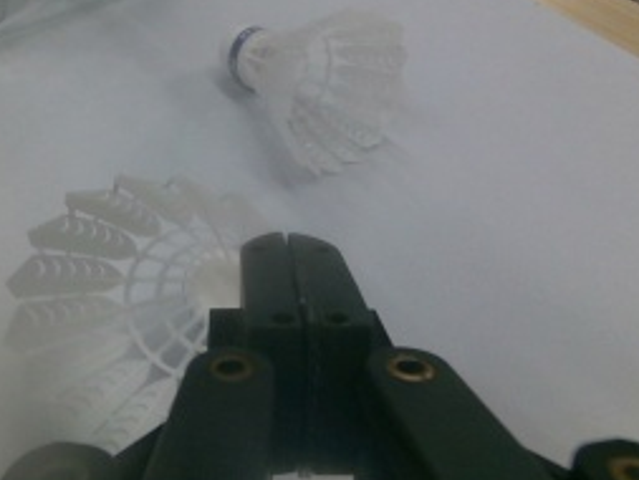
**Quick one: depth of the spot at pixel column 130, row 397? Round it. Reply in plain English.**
Measured from the camera, the spot at pixel column 130, row 397 is 6 in away.

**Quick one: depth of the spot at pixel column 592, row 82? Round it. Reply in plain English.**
Measured from the camera, the spot at pixel column 592, row 82 is 12 in away.

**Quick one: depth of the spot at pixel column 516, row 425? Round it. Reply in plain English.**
Measured from the camera, the spot at pixel column 516, row 425 is 7 in away.

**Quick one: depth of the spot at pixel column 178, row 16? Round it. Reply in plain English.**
Measured from the camera, the spot at pixel column 178, row 16 is 11 in away.

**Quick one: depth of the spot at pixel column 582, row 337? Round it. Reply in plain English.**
Measured from the camera, the spot at pixel column 582, row 337 is 8 in away.

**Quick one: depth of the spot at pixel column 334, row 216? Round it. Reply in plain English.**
Measured from the camera, the spot at pixel column 334, row 216 is 8 in away.

